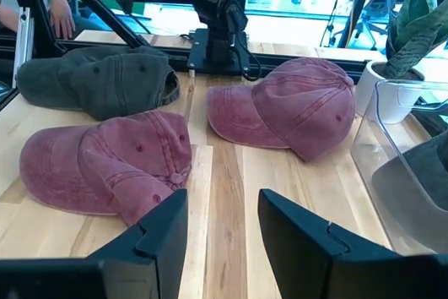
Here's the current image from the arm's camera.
Prompt: Numbering them 1 and 2 from the left in this photo, which gets number 1, the grey cap at (110, 81) or the hat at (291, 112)?
Response: the grey cap

Prompt: If the hat shifted slightly left in the frame, would the horizontal distance between the hat and the grey cap at (110, 81) shrink?
Response: yes

